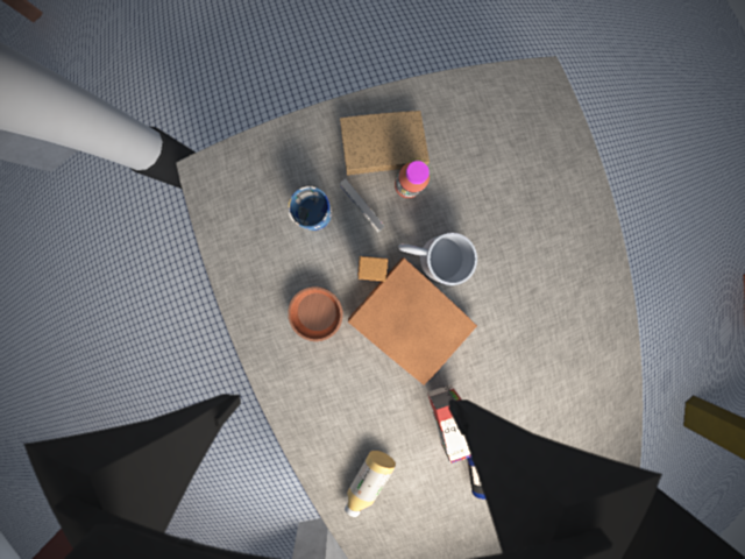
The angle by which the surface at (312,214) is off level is 0 deg.
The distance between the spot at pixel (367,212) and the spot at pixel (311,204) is 9.2 cm.
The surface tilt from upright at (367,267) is 90 deg.
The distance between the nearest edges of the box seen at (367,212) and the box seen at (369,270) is 4.0 cm.
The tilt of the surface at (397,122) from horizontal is 0 deg.
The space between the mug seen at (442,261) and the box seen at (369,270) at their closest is 2.8 cm.
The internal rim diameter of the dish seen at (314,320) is 7.8 cm.
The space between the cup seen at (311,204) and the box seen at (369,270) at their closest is 7.0 cm.
